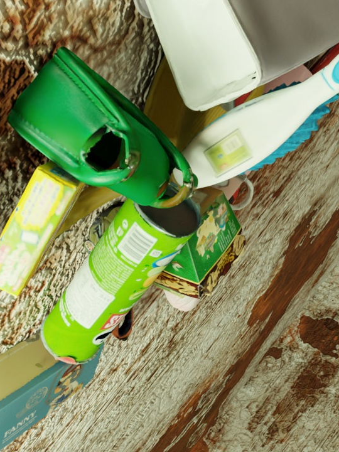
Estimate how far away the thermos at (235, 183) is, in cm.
72.4
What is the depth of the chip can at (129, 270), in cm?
57.7
